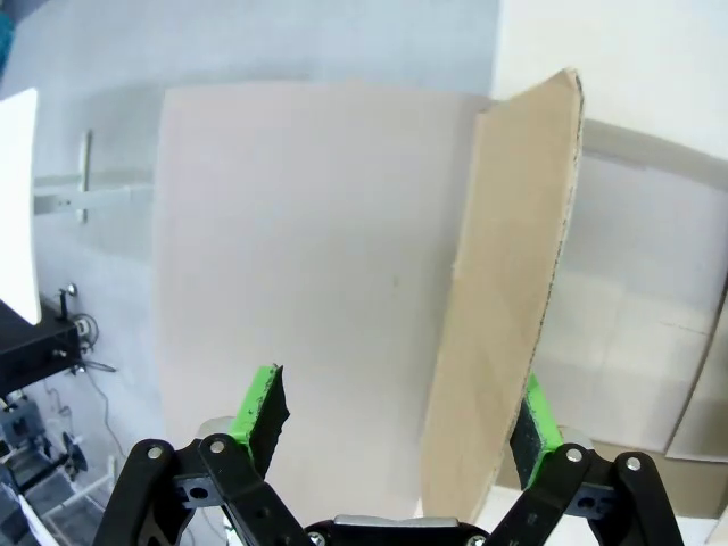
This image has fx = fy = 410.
Could you estimate how far the spot at pixel column 685, row 133 is from the camera (mm)? Answer in JSON.
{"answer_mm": 171}
what depth is the spot at pixel column 65, row 91 at
I need it in mm. Answer in JSON.
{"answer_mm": 1811}
Which one is more distant from the lens: the spot at pixel column 307, row 102 or the spot at pixel column 221, row 306? Answer in JSON.
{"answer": "spot at pixel column 221, row 306"}
Give me the range from the camera to the spot at pixel column 662, row 529. I need it in mm. Answer in JSON.
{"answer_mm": 65}
